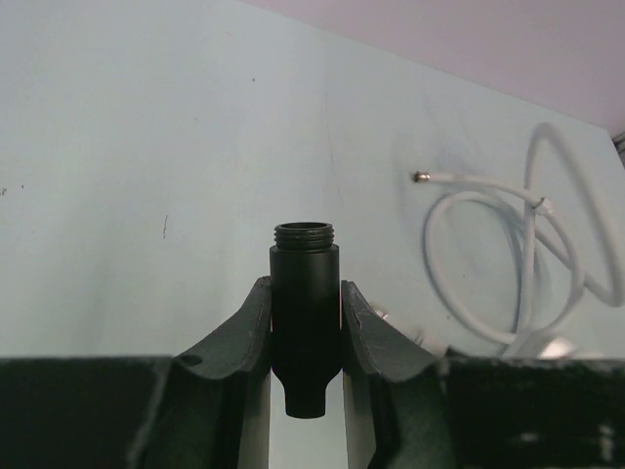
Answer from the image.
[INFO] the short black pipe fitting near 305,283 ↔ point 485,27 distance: 26.6 inches
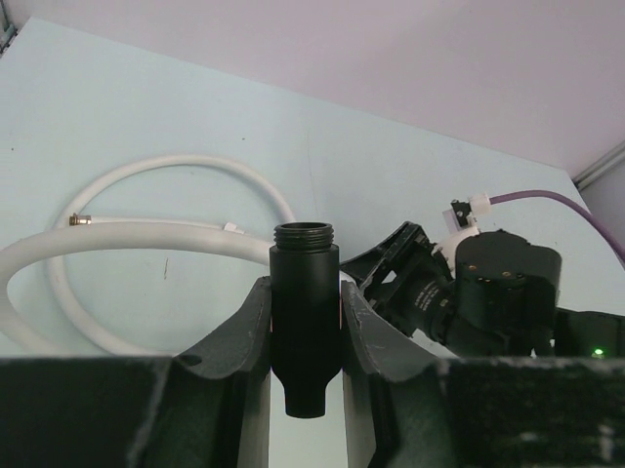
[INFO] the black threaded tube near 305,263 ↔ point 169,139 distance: 17.5 inches
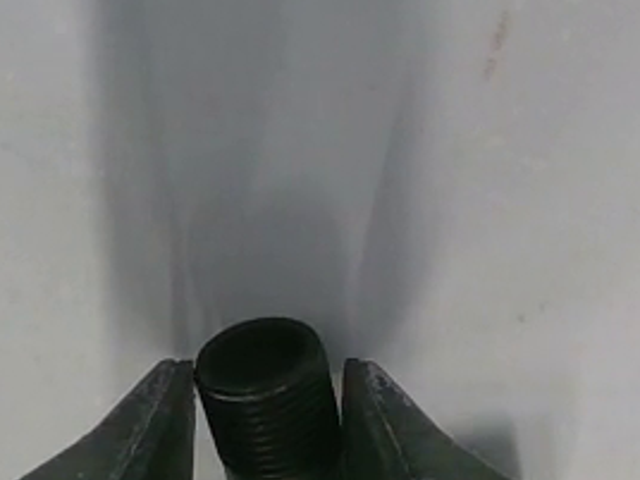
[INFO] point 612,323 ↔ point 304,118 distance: 2.4 inches
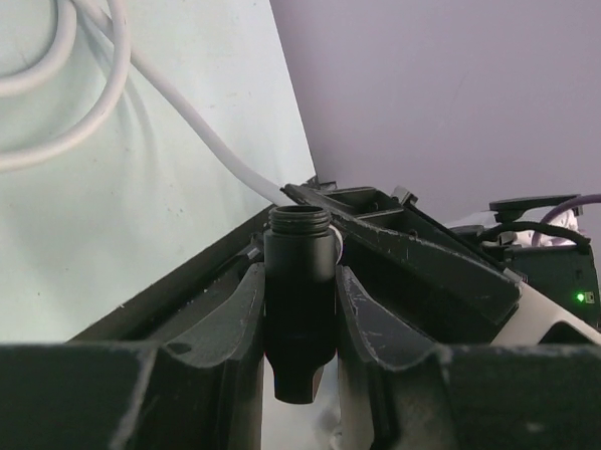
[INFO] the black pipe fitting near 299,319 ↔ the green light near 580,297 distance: 8.2 inches
